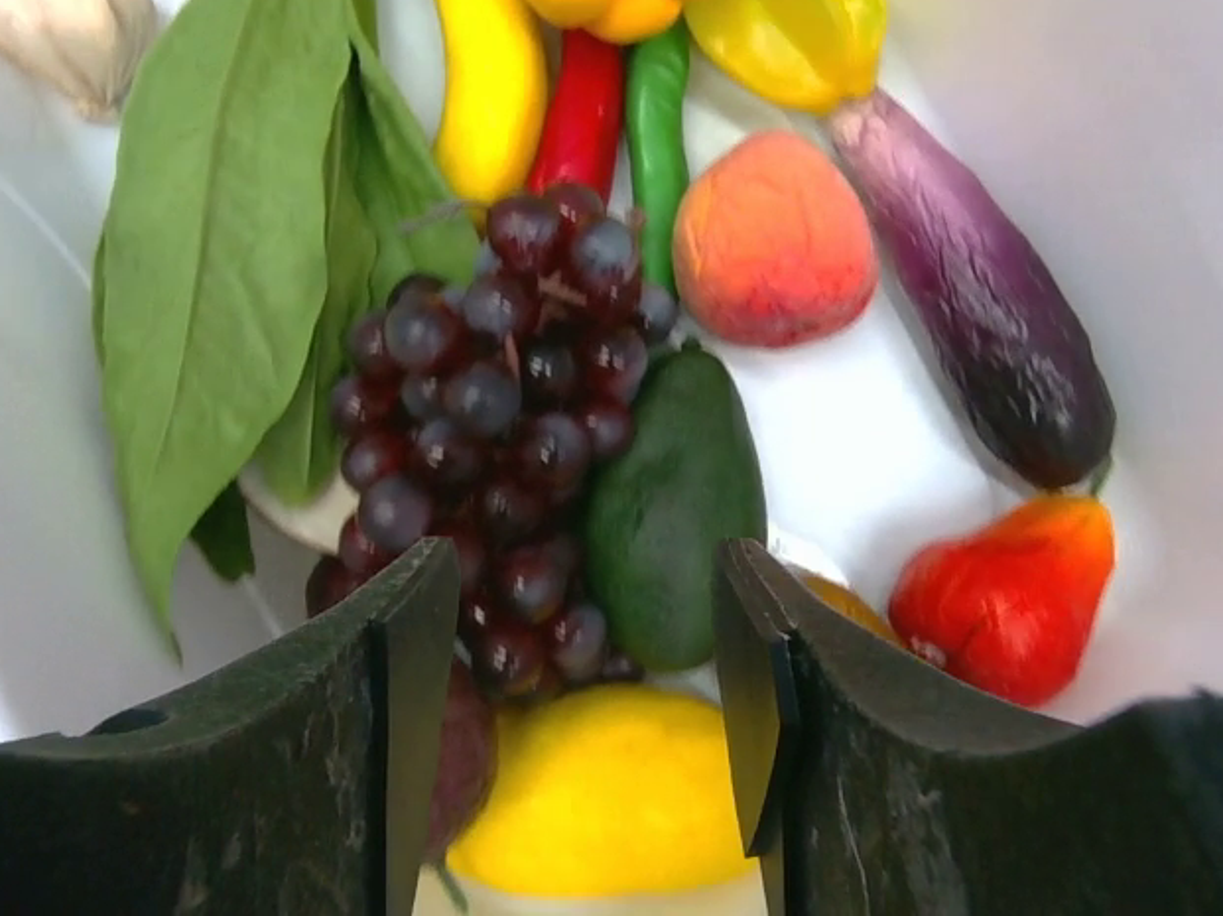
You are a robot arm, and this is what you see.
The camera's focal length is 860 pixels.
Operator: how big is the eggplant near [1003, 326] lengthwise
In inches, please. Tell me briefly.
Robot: Best guess, 5.6 inches.
